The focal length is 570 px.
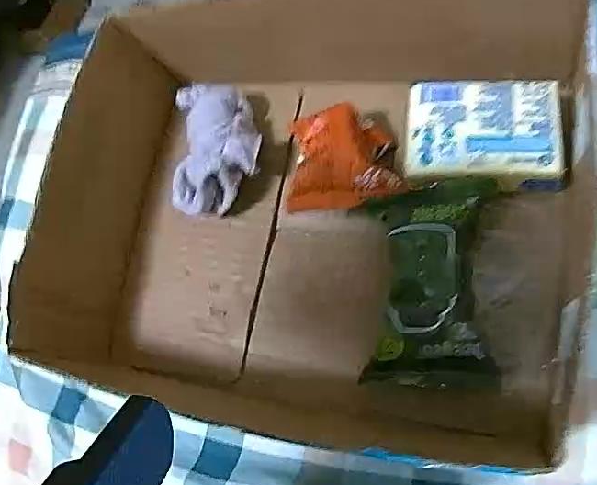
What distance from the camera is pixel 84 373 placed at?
334mm

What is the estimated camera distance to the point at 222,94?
1.338ft

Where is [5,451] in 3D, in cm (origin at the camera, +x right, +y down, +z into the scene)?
(-27.8, 18.7, 44.9)

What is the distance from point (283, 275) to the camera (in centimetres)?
39.6

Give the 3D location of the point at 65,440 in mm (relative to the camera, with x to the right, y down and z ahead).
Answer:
(-194, 156, 415)

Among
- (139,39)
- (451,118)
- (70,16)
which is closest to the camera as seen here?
(451,118)

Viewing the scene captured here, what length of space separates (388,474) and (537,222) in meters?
0.185

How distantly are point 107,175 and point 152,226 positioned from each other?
0.184ft

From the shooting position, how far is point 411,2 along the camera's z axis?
1.032 feet

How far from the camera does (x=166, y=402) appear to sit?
0.969ft

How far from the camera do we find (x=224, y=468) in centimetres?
36.1

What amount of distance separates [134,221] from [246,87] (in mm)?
140

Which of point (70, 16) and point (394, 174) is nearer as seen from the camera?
point (394, 174)

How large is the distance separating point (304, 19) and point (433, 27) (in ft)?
0.277

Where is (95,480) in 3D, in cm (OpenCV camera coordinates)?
(-3.5, 3.8, 8.4)

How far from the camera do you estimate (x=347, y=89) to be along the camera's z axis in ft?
1.370

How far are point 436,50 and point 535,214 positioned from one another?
0.126 metres

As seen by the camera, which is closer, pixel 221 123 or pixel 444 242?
pixel 444 242

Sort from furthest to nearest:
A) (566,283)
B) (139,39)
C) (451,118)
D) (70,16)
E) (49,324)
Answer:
(70,16) > (139,39) > (49,324) > (451,118) > (566,283)

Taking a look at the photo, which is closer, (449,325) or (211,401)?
(449,325)

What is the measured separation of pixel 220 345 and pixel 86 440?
0.456ft

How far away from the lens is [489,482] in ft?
0.996

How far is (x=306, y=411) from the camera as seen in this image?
340 mm
